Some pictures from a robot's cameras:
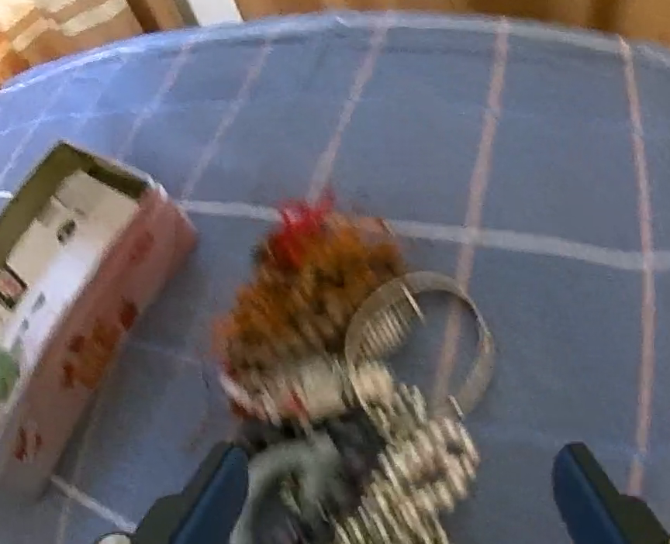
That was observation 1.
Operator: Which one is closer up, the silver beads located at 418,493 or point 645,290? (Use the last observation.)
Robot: the silver beads located at 418,493
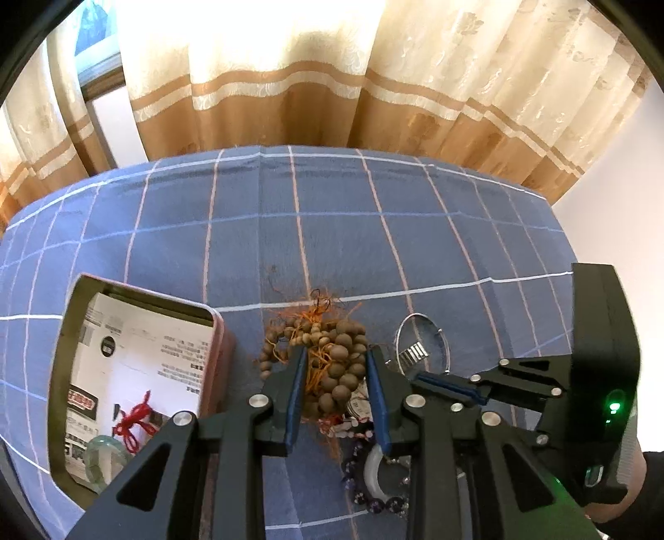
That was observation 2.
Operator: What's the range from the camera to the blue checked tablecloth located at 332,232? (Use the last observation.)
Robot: 24.2 cm
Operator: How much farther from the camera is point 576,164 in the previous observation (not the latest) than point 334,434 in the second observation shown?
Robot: 6.8 cm
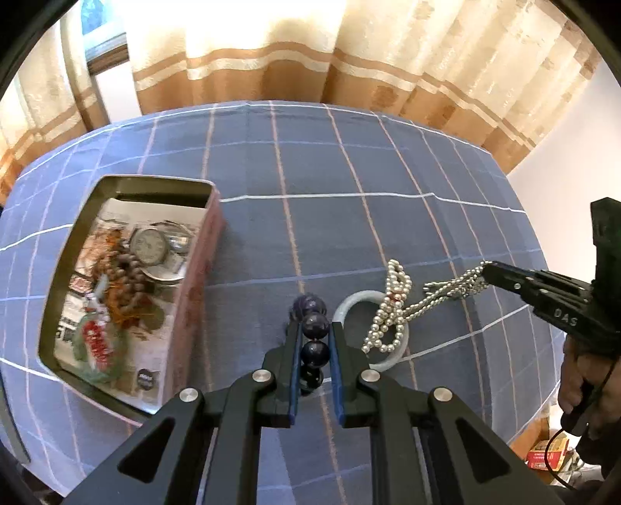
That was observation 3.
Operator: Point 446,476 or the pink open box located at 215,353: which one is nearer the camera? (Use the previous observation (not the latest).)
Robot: point 446,476
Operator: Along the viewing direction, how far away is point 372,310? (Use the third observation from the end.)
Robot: 20.7 cm
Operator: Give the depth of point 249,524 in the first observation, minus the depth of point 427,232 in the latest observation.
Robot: -8.1 cm
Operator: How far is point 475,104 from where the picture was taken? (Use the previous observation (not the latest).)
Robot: 53.9 cm
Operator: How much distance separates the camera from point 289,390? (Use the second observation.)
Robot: 8.4 cm
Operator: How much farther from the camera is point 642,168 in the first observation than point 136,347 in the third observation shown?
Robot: 6.1 cm
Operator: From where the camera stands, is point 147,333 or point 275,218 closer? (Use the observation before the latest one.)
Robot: point 147,333
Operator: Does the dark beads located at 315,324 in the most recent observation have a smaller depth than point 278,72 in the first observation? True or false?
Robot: true
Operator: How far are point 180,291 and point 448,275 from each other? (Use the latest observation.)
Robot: 26.6 cm
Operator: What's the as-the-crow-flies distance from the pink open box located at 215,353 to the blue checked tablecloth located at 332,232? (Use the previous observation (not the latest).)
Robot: 15.4 cm
